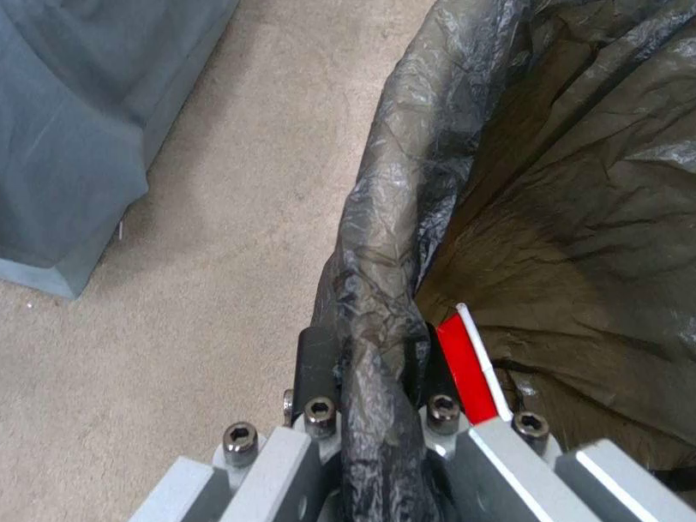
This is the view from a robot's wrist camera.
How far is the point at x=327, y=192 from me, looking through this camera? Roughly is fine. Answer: 648 millimeters
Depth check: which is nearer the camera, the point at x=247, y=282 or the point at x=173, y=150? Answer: the point at x=247, y=282
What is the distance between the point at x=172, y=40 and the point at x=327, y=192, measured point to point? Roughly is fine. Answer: 263 millimeters
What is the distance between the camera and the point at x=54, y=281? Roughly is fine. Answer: 513 millimeters
